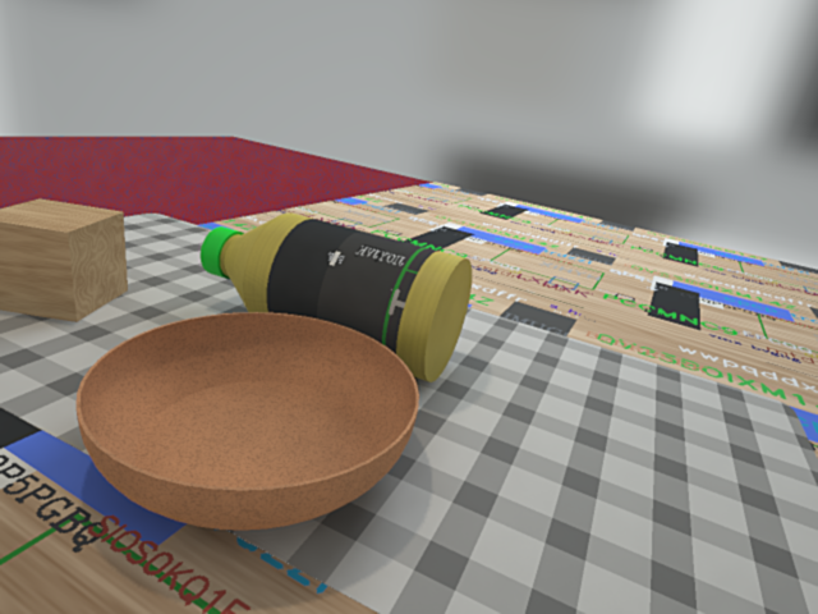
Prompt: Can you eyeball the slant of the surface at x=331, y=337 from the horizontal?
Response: 83 deg

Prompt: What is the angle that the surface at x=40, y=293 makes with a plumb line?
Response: 0 deg

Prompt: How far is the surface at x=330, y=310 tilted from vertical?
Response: 2 deg

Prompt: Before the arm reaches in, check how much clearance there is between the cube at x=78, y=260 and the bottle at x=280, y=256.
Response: 0.050 m

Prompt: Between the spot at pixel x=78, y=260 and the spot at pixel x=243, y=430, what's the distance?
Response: 0.144 m

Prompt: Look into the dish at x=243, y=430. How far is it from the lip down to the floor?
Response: 0.029 m

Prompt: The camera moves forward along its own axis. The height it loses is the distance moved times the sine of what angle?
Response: 22 deg

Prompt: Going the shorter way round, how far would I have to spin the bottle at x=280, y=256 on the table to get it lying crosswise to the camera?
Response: 23 deg

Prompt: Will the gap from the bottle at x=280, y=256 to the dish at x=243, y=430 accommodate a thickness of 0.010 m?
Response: nope

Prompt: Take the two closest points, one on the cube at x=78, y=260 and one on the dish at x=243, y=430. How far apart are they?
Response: 0.086 m

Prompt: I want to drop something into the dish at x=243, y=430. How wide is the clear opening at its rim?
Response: 0.119 m

